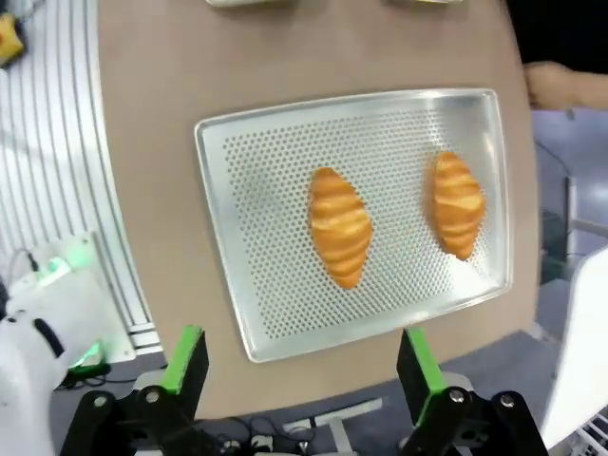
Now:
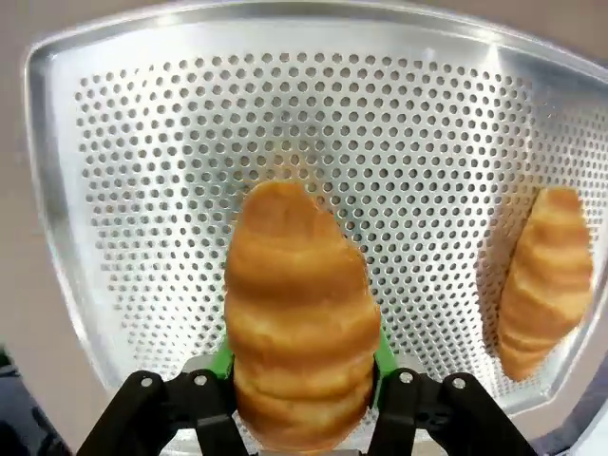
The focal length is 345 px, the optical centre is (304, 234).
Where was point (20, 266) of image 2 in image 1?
[181, 242]
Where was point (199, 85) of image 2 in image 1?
[283, 138]
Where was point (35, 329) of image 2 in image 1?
[185, 284]
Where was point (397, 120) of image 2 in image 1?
[364, 141]
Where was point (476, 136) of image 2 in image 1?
[399, 140]
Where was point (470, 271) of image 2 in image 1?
[414, 202]
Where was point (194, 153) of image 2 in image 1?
[285, 167]
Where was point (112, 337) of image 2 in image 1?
[242, 272]
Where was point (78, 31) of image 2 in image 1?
[224, 116]
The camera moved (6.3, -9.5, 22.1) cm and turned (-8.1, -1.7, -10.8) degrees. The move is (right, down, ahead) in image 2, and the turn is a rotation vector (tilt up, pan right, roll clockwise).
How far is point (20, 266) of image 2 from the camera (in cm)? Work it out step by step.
Match in image 1: (181, 242)
Lens distortion: too large to triangulate
Depth ≈ 17.6 cm
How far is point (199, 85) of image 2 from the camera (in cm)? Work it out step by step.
Match in image 1: (283, 138)
Lens distortion: too large to triangulate
Depth ≈ 14.6 cm
